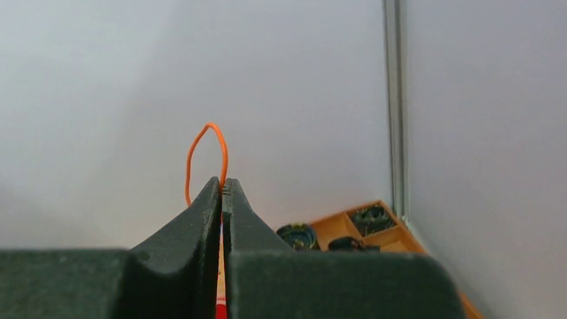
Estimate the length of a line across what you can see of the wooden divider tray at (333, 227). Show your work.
Physical span ≈ 19.7 cm
Edges: (310, 224), (405, 227)
Apparent span = √((405 - 310)² + (227 - 224)²) = 95 px
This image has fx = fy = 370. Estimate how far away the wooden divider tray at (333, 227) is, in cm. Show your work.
Depth = focal length · physical span / apparent span = 370 · 19.7 / 95 = 76.7 cm
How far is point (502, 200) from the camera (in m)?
0.498
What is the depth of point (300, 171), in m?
0.822
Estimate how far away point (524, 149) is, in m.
0.436
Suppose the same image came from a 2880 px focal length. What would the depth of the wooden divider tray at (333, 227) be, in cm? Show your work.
Depth = focal length · physical span / apparent span = 2880 · 19.7 / 95 = 597.2 cm
